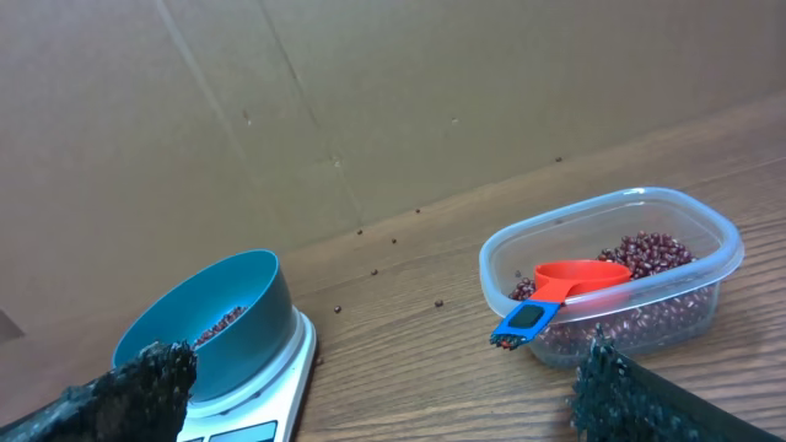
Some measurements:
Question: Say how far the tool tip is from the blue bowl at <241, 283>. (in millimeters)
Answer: 403

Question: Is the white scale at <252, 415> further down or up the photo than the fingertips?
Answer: Down.

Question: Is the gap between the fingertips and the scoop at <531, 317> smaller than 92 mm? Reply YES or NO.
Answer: NO.

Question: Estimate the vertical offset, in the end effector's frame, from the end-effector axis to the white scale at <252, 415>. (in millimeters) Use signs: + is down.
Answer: 222

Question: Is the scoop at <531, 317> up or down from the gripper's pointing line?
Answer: down

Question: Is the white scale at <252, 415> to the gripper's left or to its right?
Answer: left

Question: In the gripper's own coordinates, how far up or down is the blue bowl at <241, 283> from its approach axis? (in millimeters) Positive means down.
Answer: 185

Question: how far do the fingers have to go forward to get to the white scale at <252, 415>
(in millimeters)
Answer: 166

